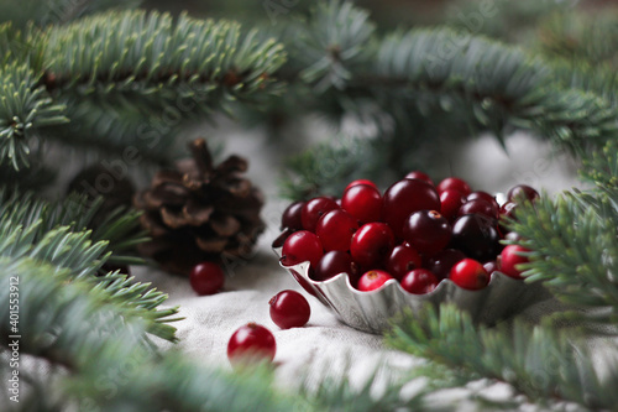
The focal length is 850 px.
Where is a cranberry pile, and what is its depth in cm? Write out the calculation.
Pixel: (404, 233)
Edge pixels: (276, 240), (516, 235)
Size in the image = √((516 - 276)² + (240 - 235)²) = 240 px
Physical size ≈ 8.0 cm
Distance from the camera = focal length · physical size / size in the image = 850 · 8.0 / 240 = 28.3 cm
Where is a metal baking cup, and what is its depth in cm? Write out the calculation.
Pixel: (399, 300)
Edge pixels: (281, 265), (548, 297)
Size in the image = √((548 - 281)² + (297 - 265)²) = 269 px
Physical size ≈ 8.6 cm
Distance from the camera = focal length · physical size / size in the image = 850 · 8.6 / 269 = 27.2 cm
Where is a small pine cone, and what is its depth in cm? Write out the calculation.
Pixel: (200, 212)
Edge pixels: (140, 250), (249, 181)
Size in the image = √((249 - 140)² + (250 - 181)²) = 129 px
Physical size ≈ 5.3 cm
Distance from the camera = focal length · physical size / size in the image = 850 · 5.3 / 129 = 34.9 cm
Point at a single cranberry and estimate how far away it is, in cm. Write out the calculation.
Pixel: (407, 202)
Edge pixels: (382, 219), (431, 186)
Size in the image = √((431 - 382)² + (219 - 186)²) = 59 px
Physical size ≈ 2.0 cm
Distance from the camera = focal length · physical size / size in the image = 850 · 2.0 / 59 = 28.8 cm
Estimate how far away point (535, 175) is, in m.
0.416
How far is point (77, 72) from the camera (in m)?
0.315
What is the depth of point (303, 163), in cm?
37.4
